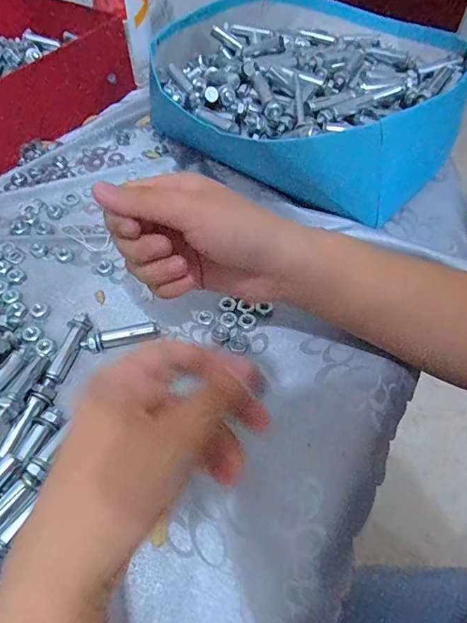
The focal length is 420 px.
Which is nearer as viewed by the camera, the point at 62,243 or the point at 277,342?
the point at 277,342

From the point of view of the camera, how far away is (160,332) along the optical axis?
1.011 feet

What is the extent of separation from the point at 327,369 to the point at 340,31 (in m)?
0.410

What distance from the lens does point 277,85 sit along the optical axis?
0.359 metres

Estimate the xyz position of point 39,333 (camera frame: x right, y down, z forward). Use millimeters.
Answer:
(-142, 16, 308)

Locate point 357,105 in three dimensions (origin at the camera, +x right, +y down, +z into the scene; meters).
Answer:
(0.103, -0.170, 0.350)

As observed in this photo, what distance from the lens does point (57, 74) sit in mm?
436

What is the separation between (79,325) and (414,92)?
336mm

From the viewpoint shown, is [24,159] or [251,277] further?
[24,159]

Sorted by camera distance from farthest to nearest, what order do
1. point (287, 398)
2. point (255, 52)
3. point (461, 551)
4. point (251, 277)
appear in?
1. point (461, 551)
2. point (255, 52)
3. point (287, 398)
4. point (251, 277)

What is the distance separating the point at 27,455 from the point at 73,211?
22.9 cm

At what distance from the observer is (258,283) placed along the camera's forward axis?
0.800 feet

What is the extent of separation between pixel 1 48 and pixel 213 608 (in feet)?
1.741

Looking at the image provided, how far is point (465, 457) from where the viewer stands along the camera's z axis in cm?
98.8

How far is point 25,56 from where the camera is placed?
42.9cm

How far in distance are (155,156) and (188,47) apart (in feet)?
0.446

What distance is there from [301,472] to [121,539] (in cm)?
13.3

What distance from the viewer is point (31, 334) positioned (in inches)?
12.00

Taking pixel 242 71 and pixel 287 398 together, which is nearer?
pixel 287 398

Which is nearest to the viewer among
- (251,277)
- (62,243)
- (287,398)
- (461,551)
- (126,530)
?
(126,530)

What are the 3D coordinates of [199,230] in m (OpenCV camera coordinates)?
(-0.018, -0.042, 0.218)

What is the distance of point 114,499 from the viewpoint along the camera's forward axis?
0.494ft

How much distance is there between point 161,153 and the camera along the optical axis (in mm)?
439
